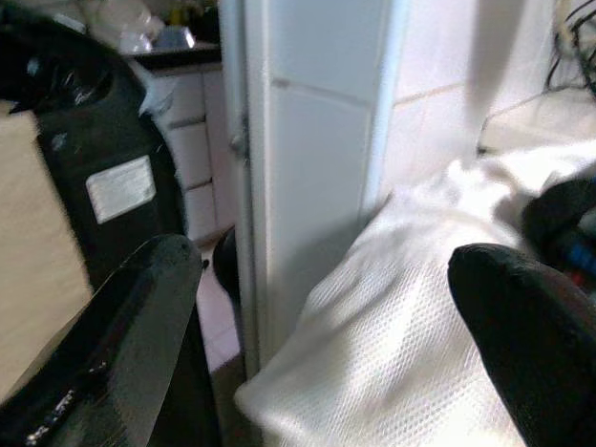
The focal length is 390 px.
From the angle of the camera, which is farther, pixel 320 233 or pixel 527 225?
pixel 320 233

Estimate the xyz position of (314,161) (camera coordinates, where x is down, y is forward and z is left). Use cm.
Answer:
(-5.3, 33.4, -1.4)

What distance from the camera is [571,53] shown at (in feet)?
1.571

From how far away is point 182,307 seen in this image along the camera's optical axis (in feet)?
0.296

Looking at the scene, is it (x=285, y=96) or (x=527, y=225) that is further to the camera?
(x=285, y=96)

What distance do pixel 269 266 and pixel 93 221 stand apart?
0.186 meters

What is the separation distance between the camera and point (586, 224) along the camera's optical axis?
16.3cm

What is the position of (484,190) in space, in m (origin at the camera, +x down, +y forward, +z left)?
(-0.020, 0.231, -0.111)

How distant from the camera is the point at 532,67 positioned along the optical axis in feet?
1.440

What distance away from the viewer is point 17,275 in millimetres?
297

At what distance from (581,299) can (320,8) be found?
0.879 feet

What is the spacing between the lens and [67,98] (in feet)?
0.996

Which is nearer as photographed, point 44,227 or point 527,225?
point 527,225

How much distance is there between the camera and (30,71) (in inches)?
16.23

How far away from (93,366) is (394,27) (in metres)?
0.258

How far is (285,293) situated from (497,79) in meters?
0.315

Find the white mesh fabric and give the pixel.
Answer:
[392, 347]

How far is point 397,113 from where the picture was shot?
0.922 ft
